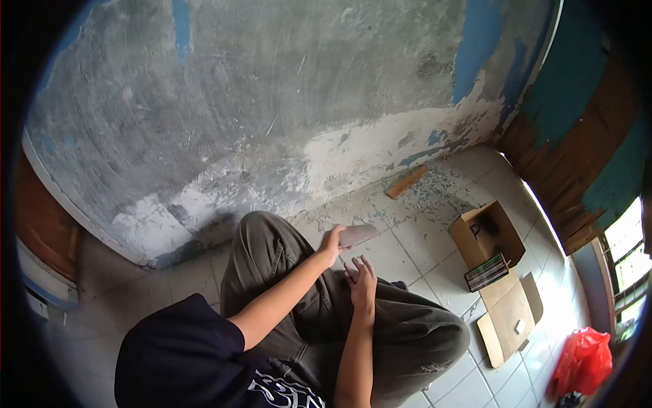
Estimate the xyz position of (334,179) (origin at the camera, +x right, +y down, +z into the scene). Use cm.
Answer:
(-0.7, -9.0, 67.3)

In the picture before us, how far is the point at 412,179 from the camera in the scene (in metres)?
0.849

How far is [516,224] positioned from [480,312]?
1.657ft

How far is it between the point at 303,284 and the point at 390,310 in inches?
7.61

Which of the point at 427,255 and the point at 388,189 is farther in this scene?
the point at 388,189

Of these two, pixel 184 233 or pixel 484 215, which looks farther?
pixel 484 215

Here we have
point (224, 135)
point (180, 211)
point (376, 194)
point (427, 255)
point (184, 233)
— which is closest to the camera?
point (224, 135)

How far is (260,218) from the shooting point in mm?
450

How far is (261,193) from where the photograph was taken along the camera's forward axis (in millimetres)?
556

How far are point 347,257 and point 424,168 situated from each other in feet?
1.813

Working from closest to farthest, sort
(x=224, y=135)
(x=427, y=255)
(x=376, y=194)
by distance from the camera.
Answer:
1. (x=224, y=135)
2. (x=427, y=255)
3. (x=376, y=194)

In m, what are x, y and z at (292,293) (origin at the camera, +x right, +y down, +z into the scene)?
(-0.091, 0.177, 0.398)

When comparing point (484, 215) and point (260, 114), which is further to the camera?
point (484, 215)

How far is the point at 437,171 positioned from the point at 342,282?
695mm

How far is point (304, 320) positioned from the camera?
430 millimetres

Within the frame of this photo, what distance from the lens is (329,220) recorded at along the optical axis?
2.379 feet

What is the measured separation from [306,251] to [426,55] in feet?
1.916

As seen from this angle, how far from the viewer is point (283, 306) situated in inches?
14.66

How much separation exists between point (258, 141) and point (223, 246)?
0.427 meters

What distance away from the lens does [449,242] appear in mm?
693

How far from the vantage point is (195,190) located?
0.419 m

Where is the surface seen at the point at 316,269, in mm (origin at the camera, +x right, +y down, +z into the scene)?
(-45, 138, 449)

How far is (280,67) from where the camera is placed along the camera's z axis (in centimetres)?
30.6
